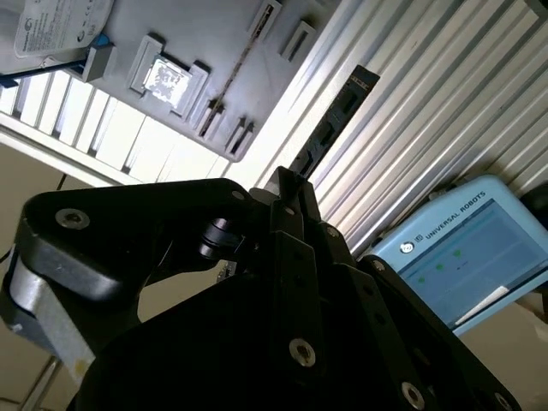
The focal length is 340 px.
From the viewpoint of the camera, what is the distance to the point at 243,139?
13.48 inches

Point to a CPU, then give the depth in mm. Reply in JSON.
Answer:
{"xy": [166, 76], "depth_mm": 320}

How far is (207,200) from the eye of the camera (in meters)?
0.101

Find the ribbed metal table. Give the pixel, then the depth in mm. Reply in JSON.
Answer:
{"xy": [446, 94], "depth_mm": 352}

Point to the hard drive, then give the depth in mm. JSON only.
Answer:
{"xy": [60, 22], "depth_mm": 236}

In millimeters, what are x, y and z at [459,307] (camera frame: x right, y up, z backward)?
(262, -145, -472)

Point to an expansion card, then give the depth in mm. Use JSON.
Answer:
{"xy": [238, 65], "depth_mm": 328}

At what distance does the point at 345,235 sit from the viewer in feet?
1.447

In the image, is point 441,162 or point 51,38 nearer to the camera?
point 51,38

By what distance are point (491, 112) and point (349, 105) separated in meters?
0.303

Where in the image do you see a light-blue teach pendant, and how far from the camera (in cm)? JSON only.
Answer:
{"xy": [467, 253], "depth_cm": 42.0}

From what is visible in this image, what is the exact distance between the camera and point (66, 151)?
0.373m

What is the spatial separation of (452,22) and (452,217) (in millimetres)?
203

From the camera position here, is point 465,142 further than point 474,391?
Yes

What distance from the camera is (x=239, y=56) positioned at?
32.4 centimetres

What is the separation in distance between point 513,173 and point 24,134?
559 millimetres

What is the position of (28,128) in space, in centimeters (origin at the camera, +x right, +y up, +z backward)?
(-26.2, 8.1, -35.9)

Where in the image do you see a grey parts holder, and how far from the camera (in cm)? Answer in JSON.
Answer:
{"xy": [206, 35], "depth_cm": 31.4}

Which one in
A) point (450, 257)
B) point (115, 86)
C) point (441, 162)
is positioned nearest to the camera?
point (115, 86)

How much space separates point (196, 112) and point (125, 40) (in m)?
0.090

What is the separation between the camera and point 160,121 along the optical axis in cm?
35.3

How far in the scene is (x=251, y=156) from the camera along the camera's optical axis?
1.253 ft

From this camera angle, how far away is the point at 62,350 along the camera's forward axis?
6.8 cm
